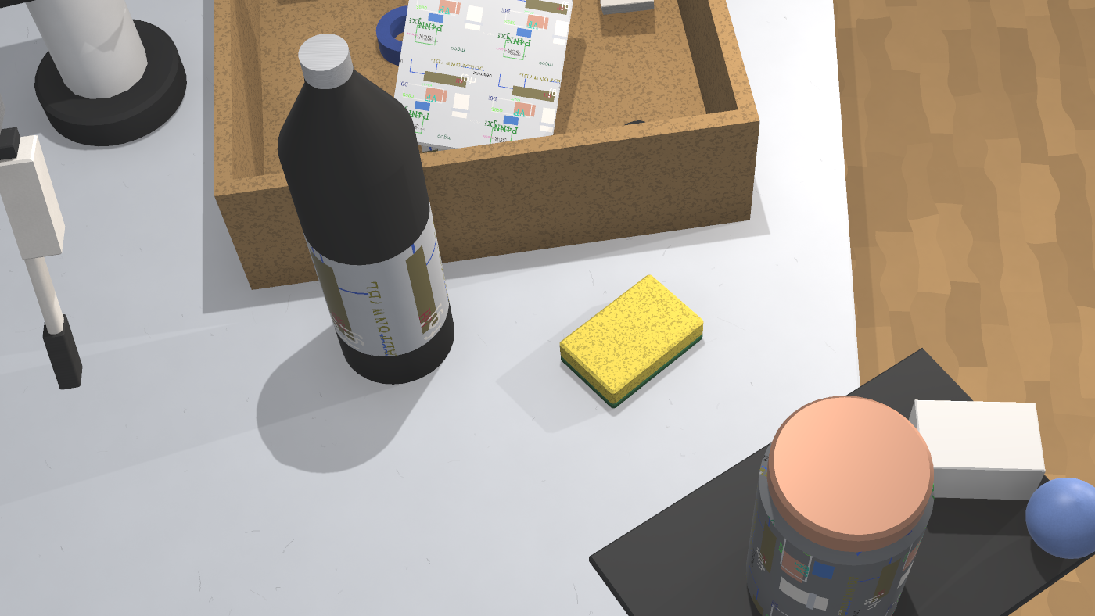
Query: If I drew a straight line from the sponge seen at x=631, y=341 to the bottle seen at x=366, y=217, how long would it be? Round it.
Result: 0.25 m
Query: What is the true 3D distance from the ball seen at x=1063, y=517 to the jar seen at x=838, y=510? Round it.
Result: 0.15 m
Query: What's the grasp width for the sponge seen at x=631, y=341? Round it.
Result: 0.06 m
